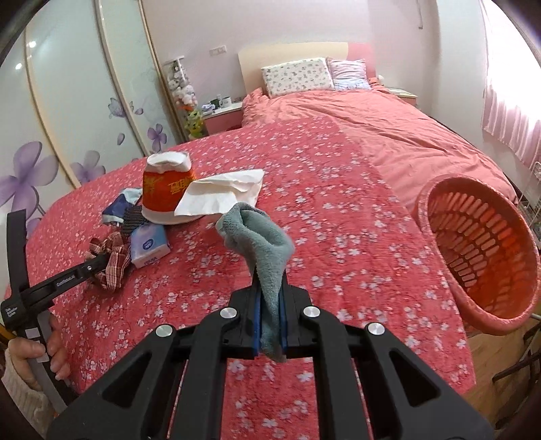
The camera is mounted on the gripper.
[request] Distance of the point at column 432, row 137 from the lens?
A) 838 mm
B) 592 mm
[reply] A) 838 mm
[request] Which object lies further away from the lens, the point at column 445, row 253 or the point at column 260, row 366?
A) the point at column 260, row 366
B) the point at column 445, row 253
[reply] B) the point at column 445, row 253
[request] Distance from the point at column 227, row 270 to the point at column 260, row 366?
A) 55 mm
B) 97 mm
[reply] B) 97 mm
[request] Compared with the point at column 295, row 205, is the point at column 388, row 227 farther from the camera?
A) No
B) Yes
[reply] A) No
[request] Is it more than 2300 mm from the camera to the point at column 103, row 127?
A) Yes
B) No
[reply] B) No
